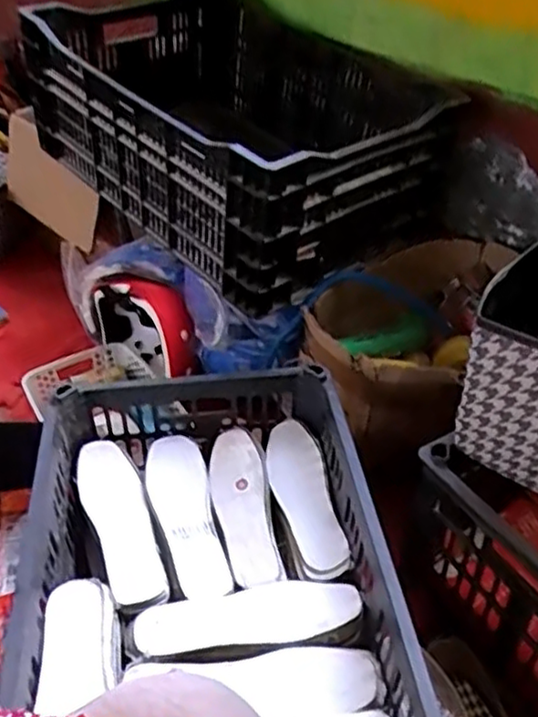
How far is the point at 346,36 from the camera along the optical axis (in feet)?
3.71

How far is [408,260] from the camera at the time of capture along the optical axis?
109.6 centimetres

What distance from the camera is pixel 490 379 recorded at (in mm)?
672

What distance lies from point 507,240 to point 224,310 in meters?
0.47

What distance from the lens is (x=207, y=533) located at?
2.549 feet

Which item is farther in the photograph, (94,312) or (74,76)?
(94,312)

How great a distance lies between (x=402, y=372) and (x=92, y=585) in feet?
1.51

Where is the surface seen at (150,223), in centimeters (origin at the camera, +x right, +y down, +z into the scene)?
(-18.2, -20.8, 106.2)

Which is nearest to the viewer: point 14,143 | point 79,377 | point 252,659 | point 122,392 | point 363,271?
point 252,659

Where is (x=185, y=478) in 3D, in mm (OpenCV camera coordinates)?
(-100, 144, 818)

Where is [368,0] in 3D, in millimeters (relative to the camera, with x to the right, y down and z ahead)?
(154, -551, 1066)

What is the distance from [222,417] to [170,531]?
174mm

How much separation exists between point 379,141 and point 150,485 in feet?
1.76

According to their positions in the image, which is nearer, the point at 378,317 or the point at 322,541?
the point at 322,541

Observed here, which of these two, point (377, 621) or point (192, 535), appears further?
point (192, 535)

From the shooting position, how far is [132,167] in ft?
3.28

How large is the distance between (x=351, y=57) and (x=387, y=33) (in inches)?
2.85

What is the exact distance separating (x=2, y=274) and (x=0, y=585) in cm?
84.1

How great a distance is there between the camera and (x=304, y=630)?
2.182 ft

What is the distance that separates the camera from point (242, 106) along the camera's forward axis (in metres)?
1.31

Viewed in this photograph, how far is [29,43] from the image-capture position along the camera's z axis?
3.280 feet

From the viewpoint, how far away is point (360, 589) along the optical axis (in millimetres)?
697

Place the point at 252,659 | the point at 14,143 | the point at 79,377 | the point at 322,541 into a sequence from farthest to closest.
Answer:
the point at 14,143 → the point at 79,377 → the point at 322,541 → the point at 252,659
